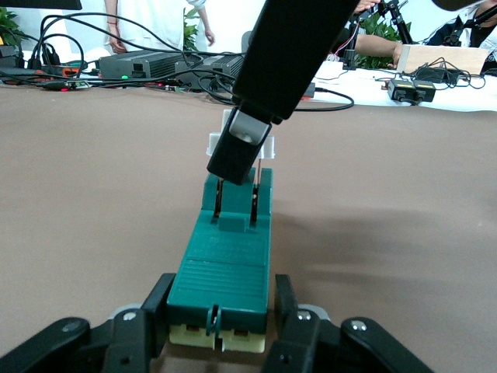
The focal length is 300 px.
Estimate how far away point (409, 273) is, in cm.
18.7
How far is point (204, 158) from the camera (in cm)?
32.9
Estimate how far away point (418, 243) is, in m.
0.213
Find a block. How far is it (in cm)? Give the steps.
Position in the image: (225, 265)
Edge pixels: (184, 254), (269, 261)
Size in pixels = √((269 - 184)² + (261 - 254)²) = 85 px
Real size ≈ 4.2 cm
Depth = focal length × real size / size in pixels = 300 × 4.2 / 85 = 14.8 cm
